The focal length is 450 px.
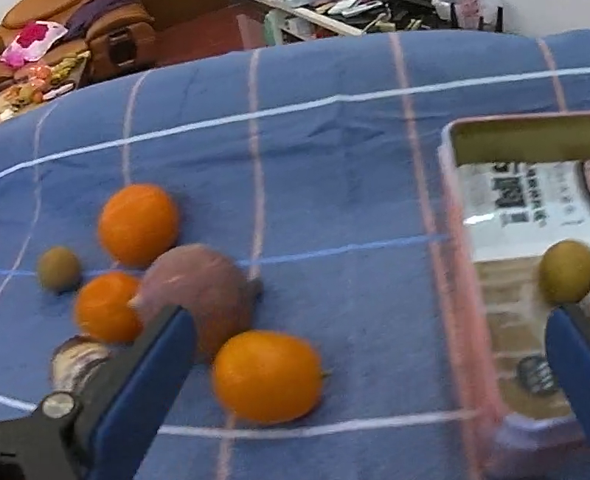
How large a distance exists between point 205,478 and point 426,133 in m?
0.201

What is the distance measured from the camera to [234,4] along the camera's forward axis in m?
3.967

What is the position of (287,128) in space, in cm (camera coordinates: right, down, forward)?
(-0.5, -6.3, 25.1)

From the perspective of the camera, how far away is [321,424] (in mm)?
158

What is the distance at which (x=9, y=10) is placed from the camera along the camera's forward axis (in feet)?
9.425

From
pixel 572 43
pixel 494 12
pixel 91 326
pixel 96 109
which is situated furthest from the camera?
pixel 494 12

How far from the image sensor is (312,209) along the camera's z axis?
24.2cm

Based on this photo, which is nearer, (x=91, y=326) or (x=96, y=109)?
(x=91, y=326)

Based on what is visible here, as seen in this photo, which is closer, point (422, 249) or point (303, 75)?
point (422, 249)

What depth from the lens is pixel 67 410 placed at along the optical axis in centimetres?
7.4

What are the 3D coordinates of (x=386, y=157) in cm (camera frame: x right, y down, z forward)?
(4.9, -4.5, 23.9)

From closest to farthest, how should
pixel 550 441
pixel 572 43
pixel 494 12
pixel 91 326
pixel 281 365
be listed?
pixel 550 441
pixel 281 365
pixel 91 326
pixel 572 43
pixel 494 12

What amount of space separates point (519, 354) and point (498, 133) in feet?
0.353

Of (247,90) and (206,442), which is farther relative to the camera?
(247,90)

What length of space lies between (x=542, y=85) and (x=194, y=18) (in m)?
4.326

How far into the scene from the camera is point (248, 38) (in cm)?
309.5

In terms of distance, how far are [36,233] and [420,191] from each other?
10.26 inches

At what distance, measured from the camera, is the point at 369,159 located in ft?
0.789

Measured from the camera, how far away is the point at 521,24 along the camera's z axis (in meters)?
1.162

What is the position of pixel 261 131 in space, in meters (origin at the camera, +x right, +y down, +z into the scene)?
(-0.020, -0.062, 0.255)

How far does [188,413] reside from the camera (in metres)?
0.173

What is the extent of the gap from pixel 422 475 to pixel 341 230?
0.424ft

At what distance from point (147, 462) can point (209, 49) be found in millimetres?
3319
